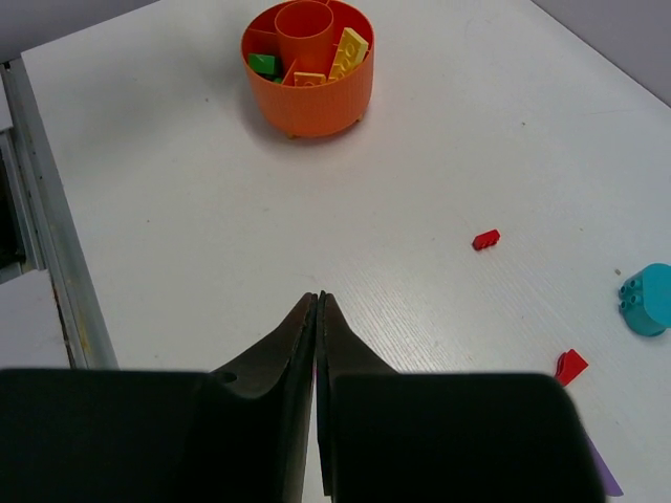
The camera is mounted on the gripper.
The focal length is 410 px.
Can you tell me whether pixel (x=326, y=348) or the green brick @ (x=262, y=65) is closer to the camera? Pixel (x=326, y=348), it seems.
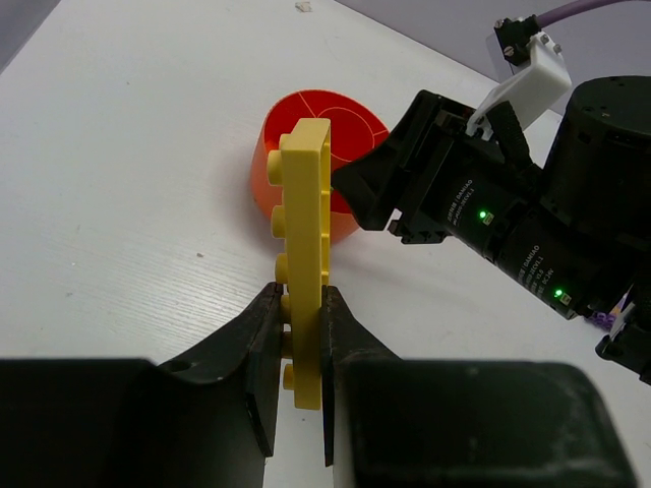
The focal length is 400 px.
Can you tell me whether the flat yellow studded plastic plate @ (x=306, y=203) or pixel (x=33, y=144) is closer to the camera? The flat yellow studded plastic plate @ (x=306, y=203), it seems.
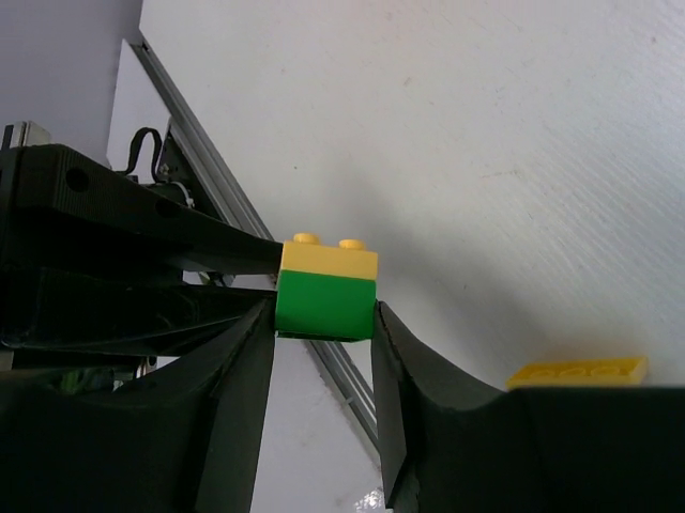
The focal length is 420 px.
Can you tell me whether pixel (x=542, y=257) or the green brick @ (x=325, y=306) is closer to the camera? The green brick @ (x=325, y=306), it seems.
